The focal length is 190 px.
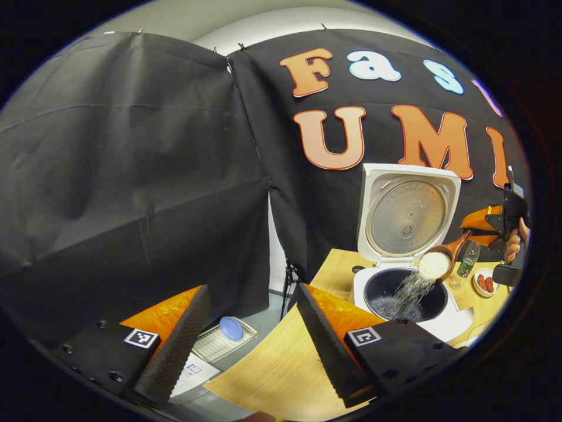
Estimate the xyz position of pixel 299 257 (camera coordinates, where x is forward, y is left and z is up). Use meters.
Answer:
(1.159, -0.124, -0.334)

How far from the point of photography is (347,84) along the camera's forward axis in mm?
623

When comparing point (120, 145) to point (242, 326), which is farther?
point (242, 326)

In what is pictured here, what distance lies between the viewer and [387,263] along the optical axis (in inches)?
16.06

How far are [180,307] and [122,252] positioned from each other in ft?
1.505

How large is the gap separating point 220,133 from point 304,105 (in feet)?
1.450

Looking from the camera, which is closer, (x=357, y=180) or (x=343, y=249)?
(x=357, y=180)

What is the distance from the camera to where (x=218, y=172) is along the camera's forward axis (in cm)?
72.0

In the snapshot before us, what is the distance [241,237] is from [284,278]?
61.7cm

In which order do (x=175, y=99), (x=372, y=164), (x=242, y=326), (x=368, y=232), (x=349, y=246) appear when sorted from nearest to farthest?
1. (x=372, y=164)
2. (x=368, y=232)
3. (x=175, y=99)
4. (x=349, y=246)
5. (x=242, y=326)

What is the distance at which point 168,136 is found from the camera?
0.508 m

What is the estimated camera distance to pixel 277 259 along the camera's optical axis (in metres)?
1.240

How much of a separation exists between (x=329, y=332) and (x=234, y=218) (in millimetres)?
761

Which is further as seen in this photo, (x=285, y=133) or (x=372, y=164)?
(x=285, y=133)

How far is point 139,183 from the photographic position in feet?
1.385

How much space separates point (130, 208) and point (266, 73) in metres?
1.060

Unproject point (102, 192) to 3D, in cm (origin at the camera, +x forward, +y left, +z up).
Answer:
(32.1, 45.9, 6.0)

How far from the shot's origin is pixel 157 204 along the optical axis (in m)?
0.473

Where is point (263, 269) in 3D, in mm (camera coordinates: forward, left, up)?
(1181, 105, -438)

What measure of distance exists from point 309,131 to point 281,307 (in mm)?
1420

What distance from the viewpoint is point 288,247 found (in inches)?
45.21

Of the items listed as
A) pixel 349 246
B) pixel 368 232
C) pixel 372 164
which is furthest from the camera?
pixel 349 246

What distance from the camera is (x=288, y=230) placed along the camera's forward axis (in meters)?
1.113
